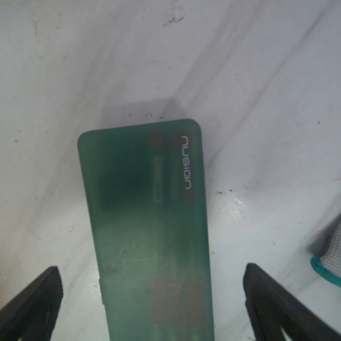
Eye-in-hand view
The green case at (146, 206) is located 3.3 centimetres from the end effector's fingertips.
